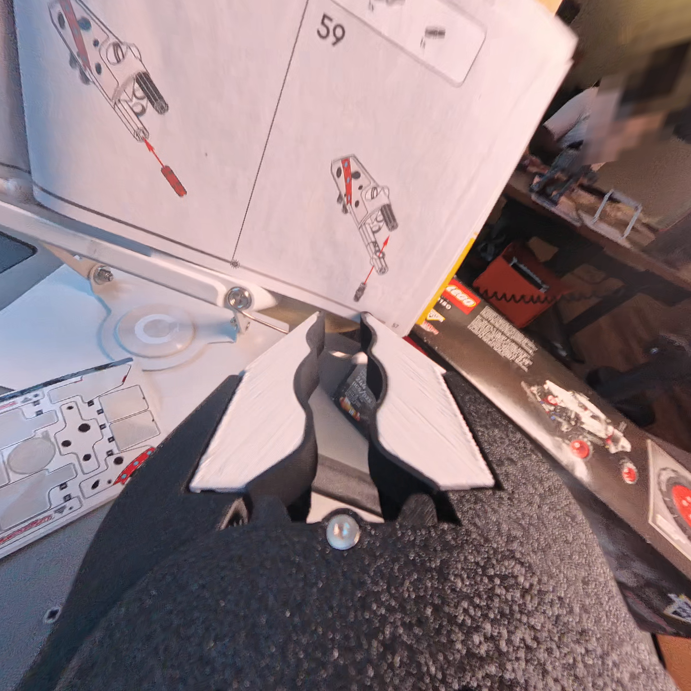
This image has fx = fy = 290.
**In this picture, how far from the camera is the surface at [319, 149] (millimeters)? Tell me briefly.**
Around 118 millimetres.

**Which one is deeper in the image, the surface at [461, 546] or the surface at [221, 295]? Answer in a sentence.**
The more distant is the surface at [221, 295].

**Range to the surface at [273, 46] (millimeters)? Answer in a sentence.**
The surface at [273, 46] sits about 105 millimetres away.

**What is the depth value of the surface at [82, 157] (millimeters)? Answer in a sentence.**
The depth is 114 millimetres.

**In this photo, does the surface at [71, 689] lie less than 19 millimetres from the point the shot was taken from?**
No.

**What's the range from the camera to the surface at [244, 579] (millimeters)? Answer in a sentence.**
The surface at [244, 579] sits about 46 millimetres away.

